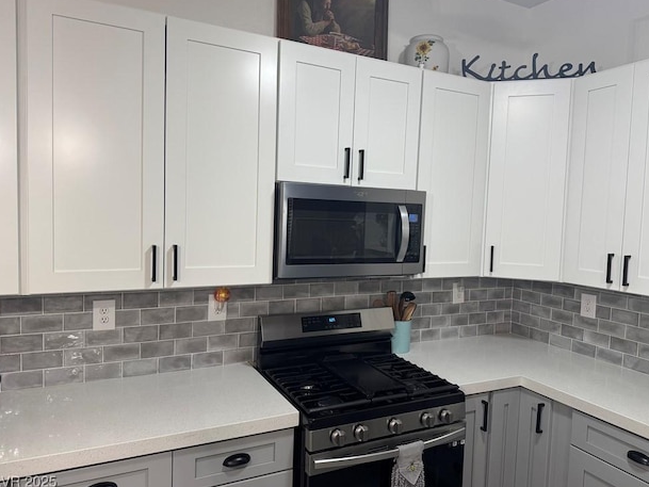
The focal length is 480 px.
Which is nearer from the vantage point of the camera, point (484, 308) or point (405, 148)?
point (405, 148)

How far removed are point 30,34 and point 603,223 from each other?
2.36 metres

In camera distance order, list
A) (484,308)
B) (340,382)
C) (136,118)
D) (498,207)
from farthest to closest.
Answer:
(484,308) → (498,207) → (340,382) → (136,118)

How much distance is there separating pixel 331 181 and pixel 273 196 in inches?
10.6

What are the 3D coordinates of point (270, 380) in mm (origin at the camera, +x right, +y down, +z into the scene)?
(-232, 588, 2073)

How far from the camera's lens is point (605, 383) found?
2160 mm

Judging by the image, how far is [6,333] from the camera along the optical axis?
185 cm

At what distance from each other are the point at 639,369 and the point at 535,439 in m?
0.65

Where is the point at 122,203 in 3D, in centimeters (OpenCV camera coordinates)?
(-72, -14, 172)

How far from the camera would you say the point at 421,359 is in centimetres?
243

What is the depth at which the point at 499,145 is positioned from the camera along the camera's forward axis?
2451 mm

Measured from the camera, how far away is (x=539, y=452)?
2.18m

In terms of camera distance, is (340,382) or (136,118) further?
(340,382)

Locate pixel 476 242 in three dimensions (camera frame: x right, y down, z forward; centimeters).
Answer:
(78, -1, 246)

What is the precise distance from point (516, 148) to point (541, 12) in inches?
40.7

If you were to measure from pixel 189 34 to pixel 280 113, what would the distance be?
17.1 inches

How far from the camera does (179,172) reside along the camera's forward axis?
1794 mm

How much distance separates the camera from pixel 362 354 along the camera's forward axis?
2448 mm

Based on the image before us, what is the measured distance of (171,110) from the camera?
5.78ft

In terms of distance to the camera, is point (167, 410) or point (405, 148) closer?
point (167, 410)

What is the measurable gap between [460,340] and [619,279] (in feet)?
3.19

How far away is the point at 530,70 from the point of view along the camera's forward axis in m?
2.88

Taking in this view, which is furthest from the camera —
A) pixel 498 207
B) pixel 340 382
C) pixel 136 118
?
pixel 498 207
